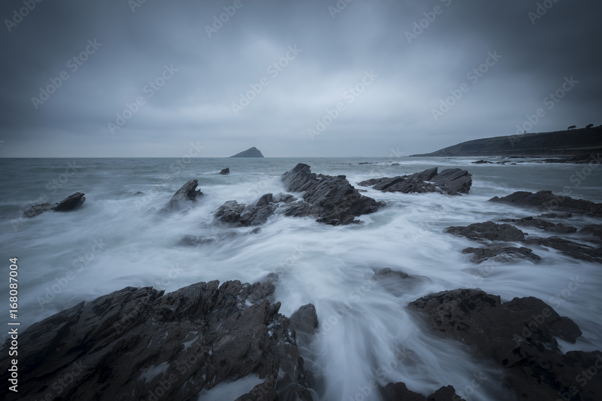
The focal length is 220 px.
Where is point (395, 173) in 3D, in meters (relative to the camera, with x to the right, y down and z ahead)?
(15.61, -4.49, 36.09)

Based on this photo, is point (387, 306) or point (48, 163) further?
point (48, 163)

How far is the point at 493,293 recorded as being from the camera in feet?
16.5

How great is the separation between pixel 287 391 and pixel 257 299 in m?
2.19

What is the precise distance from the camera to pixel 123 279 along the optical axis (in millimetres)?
6309

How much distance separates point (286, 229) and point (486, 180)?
25.9 metres

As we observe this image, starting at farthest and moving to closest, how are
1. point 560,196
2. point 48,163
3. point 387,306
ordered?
1. point 48,163
2. point 560,196
3. point 387,306

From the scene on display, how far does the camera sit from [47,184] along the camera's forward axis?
22031 millimetres

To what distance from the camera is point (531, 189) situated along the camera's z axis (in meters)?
18.3

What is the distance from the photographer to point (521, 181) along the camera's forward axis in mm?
23016

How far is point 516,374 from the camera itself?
10.7 feet

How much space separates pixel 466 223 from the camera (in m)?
10.2

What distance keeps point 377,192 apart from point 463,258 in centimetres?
1247

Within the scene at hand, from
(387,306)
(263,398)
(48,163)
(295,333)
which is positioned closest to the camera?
(263,398)

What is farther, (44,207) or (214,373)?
(44,207)

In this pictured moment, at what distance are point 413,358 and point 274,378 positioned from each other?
98.6 inches

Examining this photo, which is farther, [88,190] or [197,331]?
[88,190]

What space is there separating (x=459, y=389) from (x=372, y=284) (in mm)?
2801

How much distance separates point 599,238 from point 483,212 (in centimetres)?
468

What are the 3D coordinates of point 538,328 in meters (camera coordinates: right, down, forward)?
(3.97, 2.15, 3.64)

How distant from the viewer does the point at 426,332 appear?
429cm

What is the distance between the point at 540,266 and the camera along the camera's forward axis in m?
5.88

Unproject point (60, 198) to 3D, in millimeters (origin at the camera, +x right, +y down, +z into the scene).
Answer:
(-18614, -140, 16859)
